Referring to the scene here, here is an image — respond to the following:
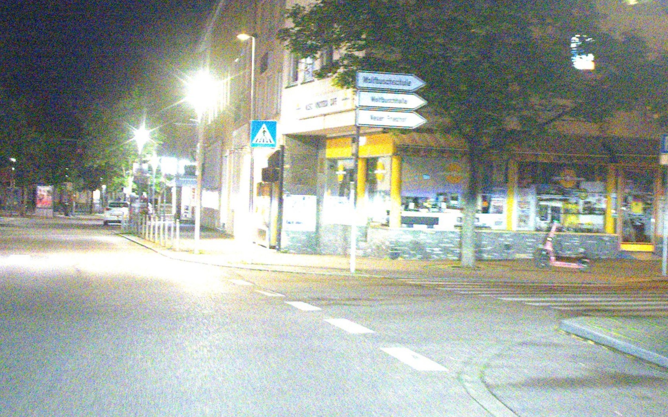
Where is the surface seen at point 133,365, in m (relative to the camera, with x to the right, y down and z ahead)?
(-1.66, 1.30, 11.19)

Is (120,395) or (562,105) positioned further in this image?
(562,105)

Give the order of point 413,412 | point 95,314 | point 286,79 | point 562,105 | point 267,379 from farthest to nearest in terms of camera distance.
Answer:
point 286,79 > point 562,105 > point 95,314 > point 267,379 > point 413,412

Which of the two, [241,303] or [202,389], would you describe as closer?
[202,389]

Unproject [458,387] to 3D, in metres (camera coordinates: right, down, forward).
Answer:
(0.92, 1.33, 10.06)

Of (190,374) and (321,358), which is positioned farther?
(321,358)

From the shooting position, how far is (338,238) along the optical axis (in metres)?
38.2

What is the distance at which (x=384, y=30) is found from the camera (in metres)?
28.8

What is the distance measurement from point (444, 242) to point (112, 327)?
63.2ft

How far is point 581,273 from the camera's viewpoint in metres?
27.3

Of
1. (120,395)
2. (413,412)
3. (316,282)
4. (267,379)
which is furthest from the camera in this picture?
(316,282)

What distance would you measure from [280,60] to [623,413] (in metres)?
34.4

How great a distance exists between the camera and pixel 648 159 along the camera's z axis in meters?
32.6

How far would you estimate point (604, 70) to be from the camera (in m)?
31.0

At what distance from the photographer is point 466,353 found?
12078mm

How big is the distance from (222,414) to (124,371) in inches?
87.8

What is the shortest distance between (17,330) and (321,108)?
22.4 meters

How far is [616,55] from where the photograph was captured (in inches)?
1138

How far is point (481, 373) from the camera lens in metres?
10.9

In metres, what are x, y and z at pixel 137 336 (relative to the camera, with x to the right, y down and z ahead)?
(-1.97, 1.28, 13.54)

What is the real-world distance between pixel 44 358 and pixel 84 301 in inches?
249

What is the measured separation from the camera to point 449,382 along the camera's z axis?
1039 cm

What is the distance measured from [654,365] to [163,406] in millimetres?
4519
